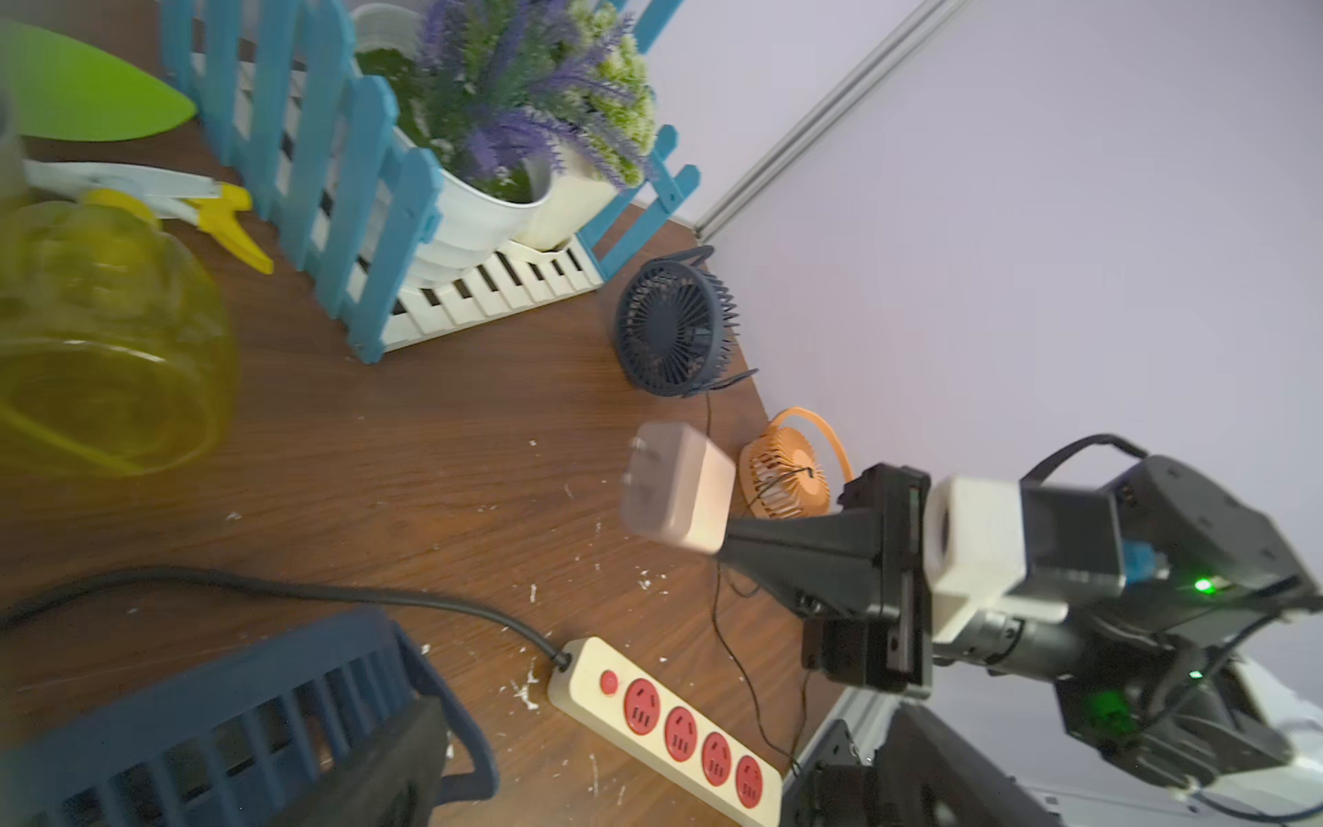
Input: If the cream power strip were picked up and set down right beside the orange fan near (783,495), would it have moved mostly away from the camera or toward the camera?
Output: away from the camera
Input: Suppose a leash fixed at the camera lets a toy go as far as the orange fan near (783,495) at most. Could the toy get to the cream power strip?
Output: yes
